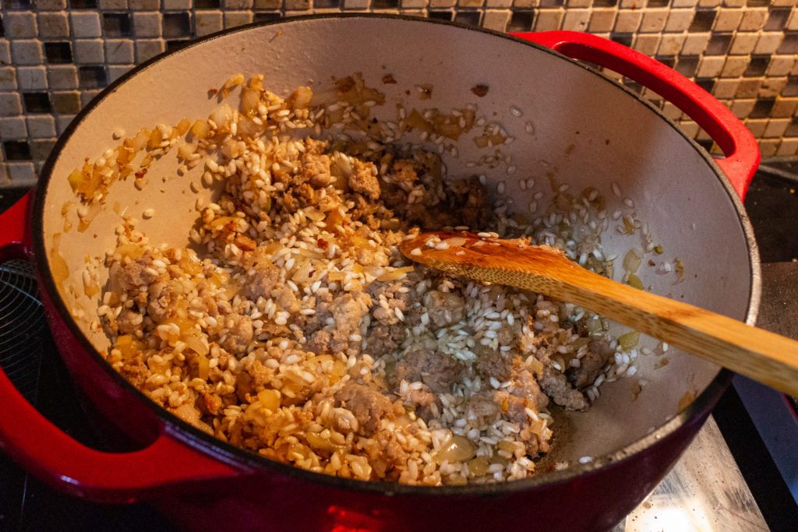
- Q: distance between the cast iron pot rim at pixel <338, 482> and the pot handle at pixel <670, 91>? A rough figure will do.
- 10 inches
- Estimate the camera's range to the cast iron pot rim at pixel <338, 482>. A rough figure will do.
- 11 inches
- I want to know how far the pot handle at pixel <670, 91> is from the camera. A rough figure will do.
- 16 inches
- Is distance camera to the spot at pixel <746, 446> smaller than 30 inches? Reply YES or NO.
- YES
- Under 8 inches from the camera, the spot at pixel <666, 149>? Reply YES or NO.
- NO
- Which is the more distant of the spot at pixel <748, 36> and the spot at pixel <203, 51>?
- The spot at pixel <748, 36>
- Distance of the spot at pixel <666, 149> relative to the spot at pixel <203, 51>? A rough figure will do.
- 9 inches
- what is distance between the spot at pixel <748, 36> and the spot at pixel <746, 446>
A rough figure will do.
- 9 inches
